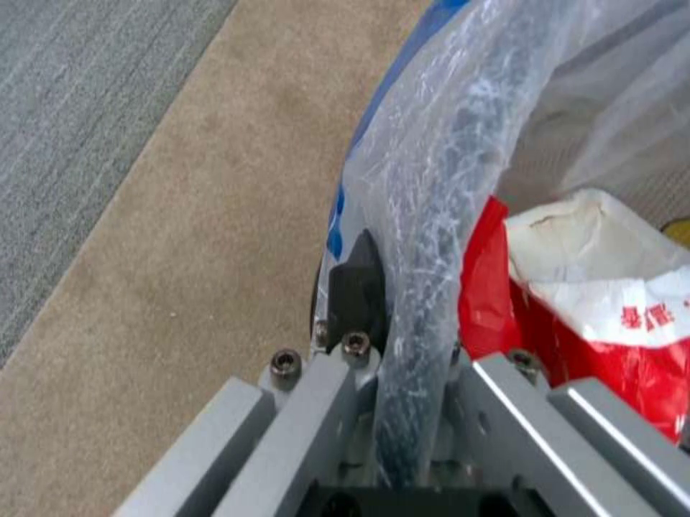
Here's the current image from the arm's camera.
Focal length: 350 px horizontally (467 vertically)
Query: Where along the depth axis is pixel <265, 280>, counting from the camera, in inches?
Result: around 17.6 in
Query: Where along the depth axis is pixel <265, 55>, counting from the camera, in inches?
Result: around 22.9 in
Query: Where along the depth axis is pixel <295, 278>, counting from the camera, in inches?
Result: around 17.7 in
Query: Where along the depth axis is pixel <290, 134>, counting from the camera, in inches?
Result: around 20.7 in
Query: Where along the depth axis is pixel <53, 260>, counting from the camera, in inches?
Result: around 18.1 in
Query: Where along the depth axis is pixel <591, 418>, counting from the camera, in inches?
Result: around 2.8 in
